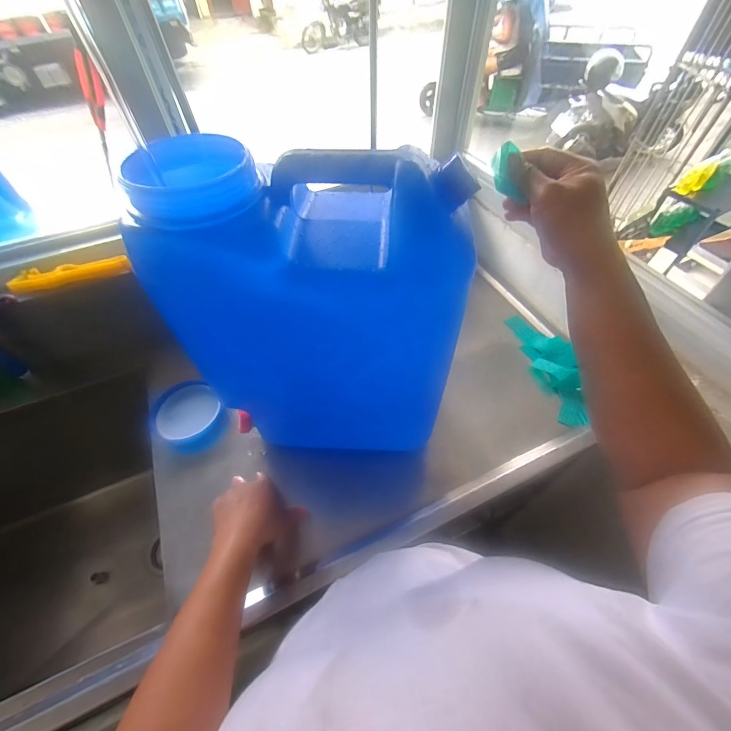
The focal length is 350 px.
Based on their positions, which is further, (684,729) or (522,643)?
(522,643)

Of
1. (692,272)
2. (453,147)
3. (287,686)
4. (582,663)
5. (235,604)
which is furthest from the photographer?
(692,272)

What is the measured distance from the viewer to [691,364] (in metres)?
0.516

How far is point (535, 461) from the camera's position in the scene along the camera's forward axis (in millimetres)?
556

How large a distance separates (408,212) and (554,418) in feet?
1.598

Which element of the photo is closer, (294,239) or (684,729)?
(684,729)

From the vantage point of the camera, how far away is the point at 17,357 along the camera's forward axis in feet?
2.117

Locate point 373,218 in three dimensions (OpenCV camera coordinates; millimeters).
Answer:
(8, -146, 347)

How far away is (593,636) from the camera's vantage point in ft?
0.587

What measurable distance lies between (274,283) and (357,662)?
28.5cm

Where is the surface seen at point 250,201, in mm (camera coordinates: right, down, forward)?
(-103, -147, 314)

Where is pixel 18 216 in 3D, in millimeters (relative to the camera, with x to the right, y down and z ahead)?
(-734, -316, 742)

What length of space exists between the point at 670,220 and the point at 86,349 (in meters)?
2.631

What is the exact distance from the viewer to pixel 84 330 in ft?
2.472

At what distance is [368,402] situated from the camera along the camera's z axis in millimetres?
449

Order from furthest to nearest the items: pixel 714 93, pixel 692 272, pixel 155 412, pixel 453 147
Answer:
pixel 714 93, pixel 692 272, pixel 453 147, pixel 155 412

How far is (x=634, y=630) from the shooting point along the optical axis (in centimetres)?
18.1

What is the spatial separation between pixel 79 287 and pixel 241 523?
609mm

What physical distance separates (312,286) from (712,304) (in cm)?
61.8

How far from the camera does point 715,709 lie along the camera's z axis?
0.473 feet

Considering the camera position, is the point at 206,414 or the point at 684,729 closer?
the point at 684,729

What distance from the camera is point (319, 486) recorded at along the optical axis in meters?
0.598

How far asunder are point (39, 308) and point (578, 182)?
33.57 inches
